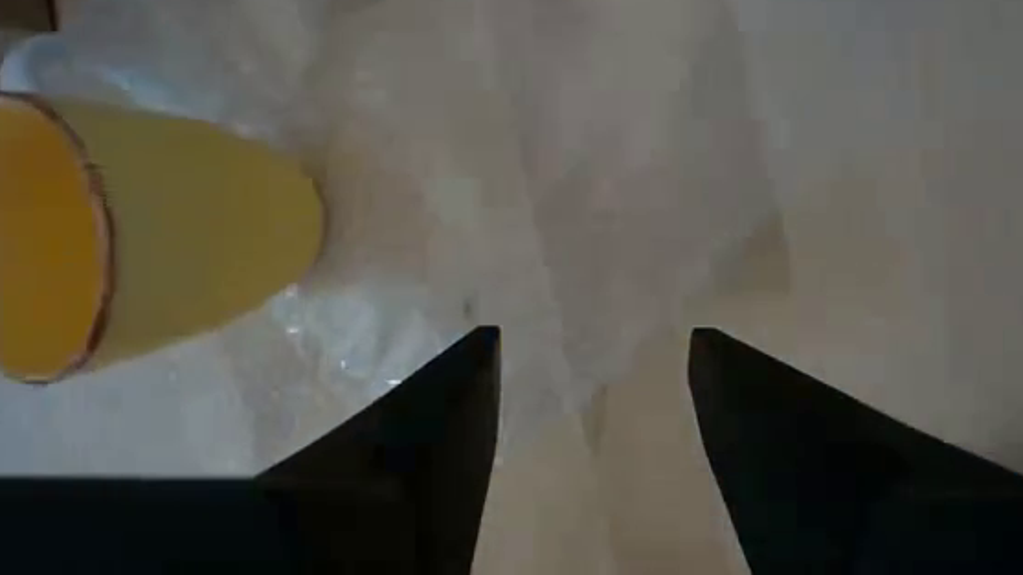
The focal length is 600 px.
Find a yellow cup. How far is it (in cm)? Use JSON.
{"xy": [134, 223], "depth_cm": 17.1}
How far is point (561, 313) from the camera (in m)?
0.233
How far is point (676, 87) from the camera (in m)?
0.209
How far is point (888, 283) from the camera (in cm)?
19.4
